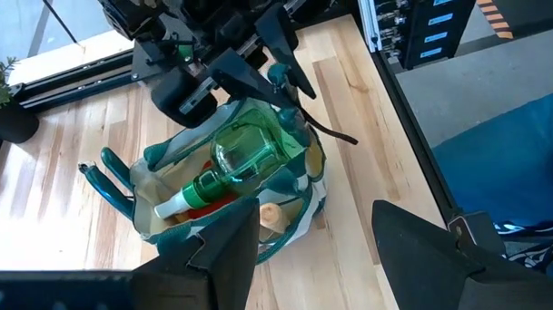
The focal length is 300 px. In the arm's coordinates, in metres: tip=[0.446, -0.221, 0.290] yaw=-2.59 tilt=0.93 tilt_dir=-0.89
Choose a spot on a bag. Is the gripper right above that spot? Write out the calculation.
Bag: at (173, 159)
Spot straight below the gripper: (340, 308)
Gap right in the image ≈ -0.147 m
Gap up in the image ≈ 0.118 m
Image right, in the arm's axes = (cos(yaw), sin(yaw)) = (cos(-2.59), sin(-2.59)) = (-0.852, -0.524)
Image up, in the arm's axes = (-sin(yaw), cos(yaw)) = (0.524, -0.852)
Move = gap right × image right + gap up × image up = -0.147 × (-0.852, -0.524) + 0.118 × (0.524, -0.852) = (0.187, -0.024) m
Goal = tip + move = (0.446, -0.221) + (0.187, -0.024) = (0.633, -0.245) m
Length of the move = √(0.187² + (-0.024)²) = 0.189 m
Lined up (within 0.02 m)? 0.189 ≥ 0.02, so no
